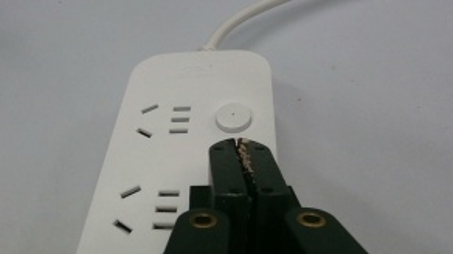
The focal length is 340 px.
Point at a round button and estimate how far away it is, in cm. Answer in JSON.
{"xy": [233, 113], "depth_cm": 13.2}
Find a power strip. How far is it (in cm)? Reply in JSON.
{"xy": [197, 98], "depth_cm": 14.2}
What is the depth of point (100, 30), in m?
0.24
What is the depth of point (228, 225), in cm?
7.2
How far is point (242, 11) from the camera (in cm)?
20.2
